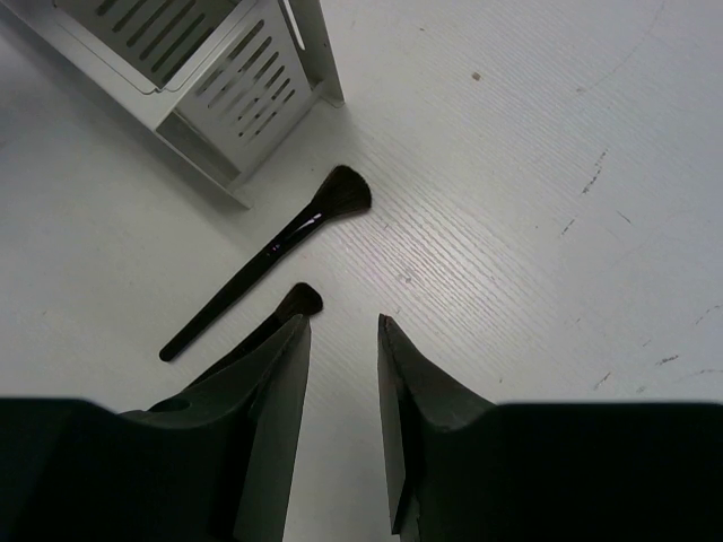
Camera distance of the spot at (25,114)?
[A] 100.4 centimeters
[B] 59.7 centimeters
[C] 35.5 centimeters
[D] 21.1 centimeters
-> [C] 35.5 centimeters
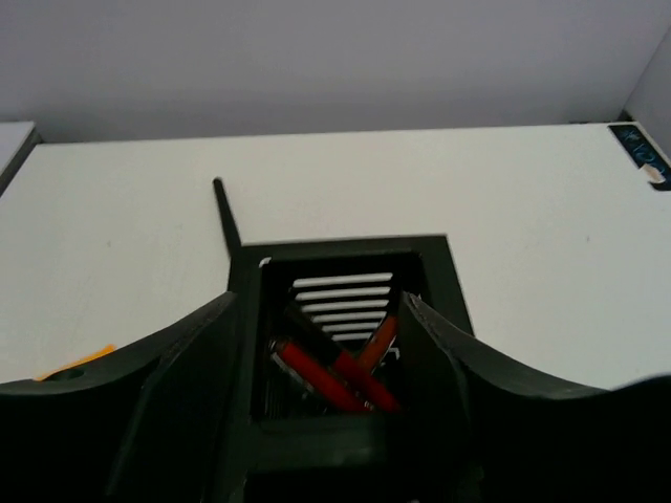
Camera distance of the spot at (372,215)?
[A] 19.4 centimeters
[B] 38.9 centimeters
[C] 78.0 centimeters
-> [B] 38.9 centimeters
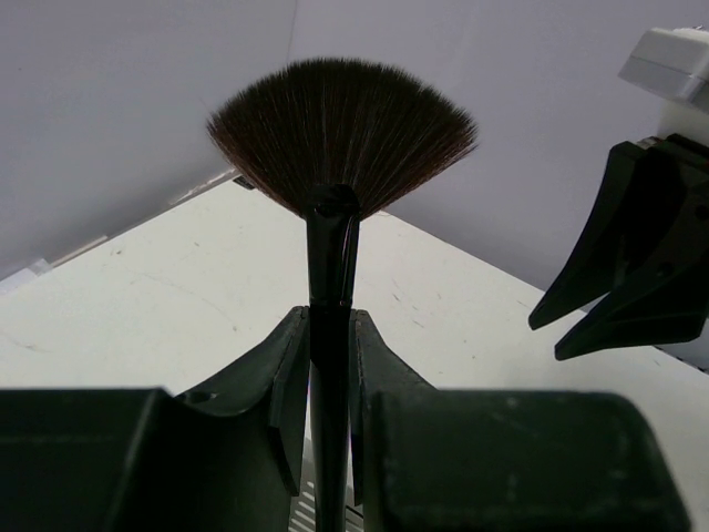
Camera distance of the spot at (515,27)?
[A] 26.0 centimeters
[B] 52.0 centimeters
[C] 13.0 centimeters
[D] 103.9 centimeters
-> [B] 52.0 centimeters
